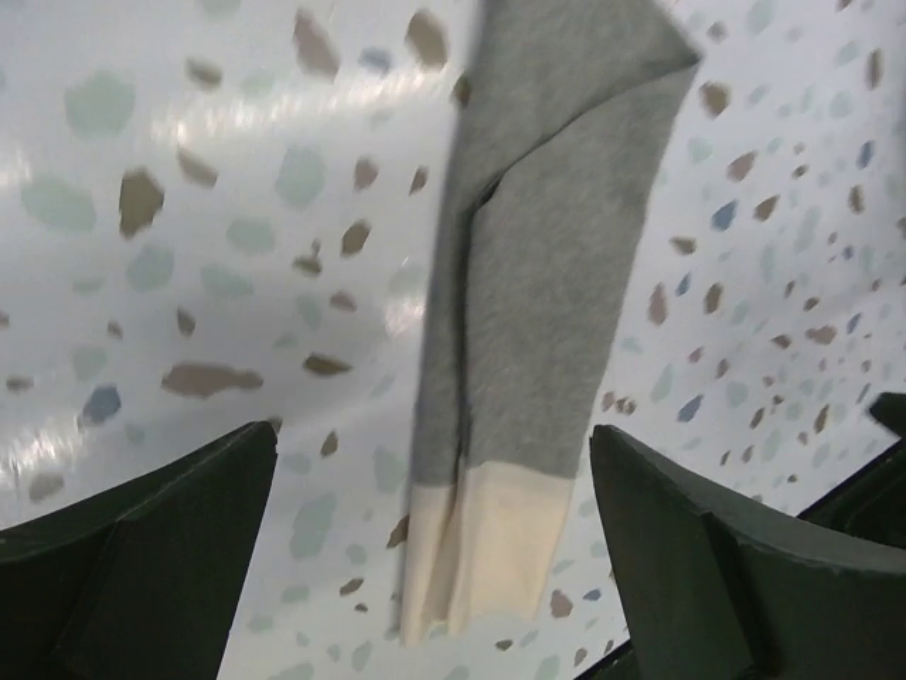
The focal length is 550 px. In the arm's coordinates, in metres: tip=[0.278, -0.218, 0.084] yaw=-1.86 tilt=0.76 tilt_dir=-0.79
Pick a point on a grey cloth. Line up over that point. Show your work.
Grey cloth: pixel (581, 81)
Spot straight below the gripper: (361, 376)
Error right in the image ≈ 0.094 m
Error up in the image ≈ 0.117 m
Image right, in the arm's axes = (cos(yaw), sin(yaw)) = (cos(-1.86), sin(-1.86)) = (-0.285, -0.958)
Image up, in the arm's axes = (-sin(yaw), cos(yaw)) = (0.958, -0.285)
Move = error right · image right + error up · image up = 0.094 · (-0.285, -0.958) + 0.117 · (0.958, -0.285) = (0.085, -0.123) m
New position = tip + move = (0.278, -0.218) + (0.085, -0.123) = (0.363, -0.341) m
Length of the move = √(0.085² + (-0.123)²) = 0.150 m
Already lined up (within 0.02 m)? 0.150 ≥ 0.02, so no
